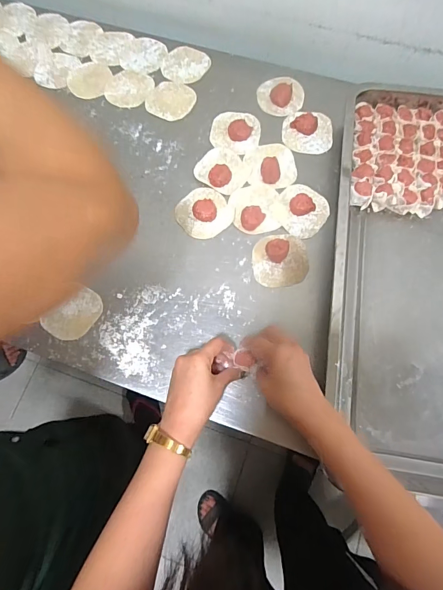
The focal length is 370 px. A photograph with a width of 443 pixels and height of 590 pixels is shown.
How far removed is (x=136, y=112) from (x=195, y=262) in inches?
11.72

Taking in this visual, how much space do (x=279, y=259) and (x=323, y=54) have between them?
0.397 metres

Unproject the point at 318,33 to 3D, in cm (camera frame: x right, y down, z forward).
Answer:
(16.6, -44.7, 63.1)

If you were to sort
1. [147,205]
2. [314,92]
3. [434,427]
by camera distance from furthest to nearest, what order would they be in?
[314,92] → [147,205] → [434,427]

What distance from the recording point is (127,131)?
62.1 cm

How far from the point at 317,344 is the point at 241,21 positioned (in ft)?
1.865

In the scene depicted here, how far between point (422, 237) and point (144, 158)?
45.2cm

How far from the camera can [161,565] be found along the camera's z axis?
1032mm

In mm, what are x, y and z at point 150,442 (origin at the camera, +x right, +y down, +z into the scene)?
(-77, 159, 398)

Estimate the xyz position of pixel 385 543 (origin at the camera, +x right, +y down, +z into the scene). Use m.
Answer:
(0.142, 0.216, 0.321)

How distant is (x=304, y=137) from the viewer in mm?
607

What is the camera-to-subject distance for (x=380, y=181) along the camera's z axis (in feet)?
1.783

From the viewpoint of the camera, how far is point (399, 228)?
0.559m

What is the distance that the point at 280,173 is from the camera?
585 millimetres

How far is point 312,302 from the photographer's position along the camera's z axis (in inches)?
20.82

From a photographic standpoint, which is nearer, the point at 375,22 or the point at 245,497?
the point at 375,22

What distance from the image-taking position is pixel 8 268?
0.213 m

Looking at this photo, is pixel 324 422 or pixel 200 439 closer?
pixel 324 422

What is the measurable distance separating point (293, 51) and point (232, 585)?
4.098 ft

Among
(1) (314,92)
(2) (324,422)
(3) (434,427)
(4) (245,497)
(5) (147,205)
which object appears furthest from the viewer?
(4) (245,497)

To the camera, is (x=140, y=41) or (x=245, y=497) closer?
(x=140, y=41)

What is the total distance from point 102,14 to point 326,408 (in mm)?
770

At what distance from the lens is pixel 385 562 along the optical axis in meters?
0.316
